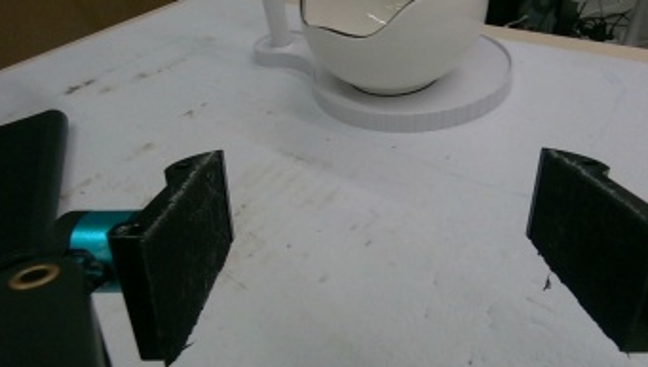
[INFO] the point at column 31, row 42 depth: 1672 mm
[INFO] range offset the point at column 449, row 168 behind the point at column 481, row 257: 56 mm
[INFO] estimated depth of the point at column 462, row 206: 231 mm
